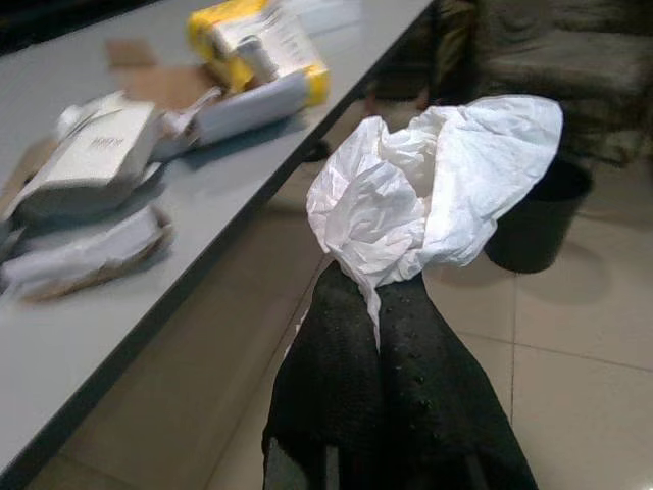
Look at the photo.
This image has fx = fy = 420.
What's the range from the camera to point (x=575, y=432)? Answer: Its depth is about 79.2 centimeters.
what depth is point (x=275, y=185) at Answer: Point (x=275, y=185) sits about 31.5 centimeters away.
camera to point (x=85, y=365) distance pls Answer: Depth: 19.4 centimeters.
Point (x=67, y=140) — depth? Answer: 27.5 centimeters.
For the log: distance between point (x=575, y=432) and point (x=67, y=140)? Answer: 93.3 centimeters
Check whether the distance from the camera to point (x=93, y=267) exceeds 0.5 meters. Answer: Nope.
